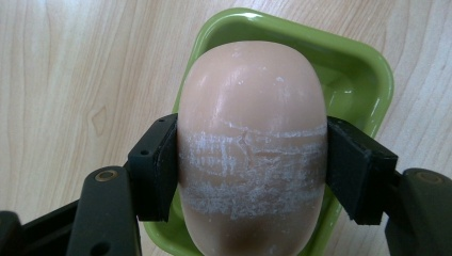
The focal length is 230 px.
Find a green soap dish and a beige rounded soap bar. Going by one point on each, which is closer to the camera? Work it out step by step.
Green soap dish: at (352, 68), depth ≈ 10.8 cm
Beige rounded soap bar: at (252, 123), depth ≈ 6.8 cm
Comparison: 6.8 < 10.8
Closer to the camera: beige rounded soap bar
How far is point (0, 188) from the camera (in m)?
0.18
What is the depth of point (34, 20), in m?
0.16
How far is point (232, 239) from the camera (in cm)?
7.6
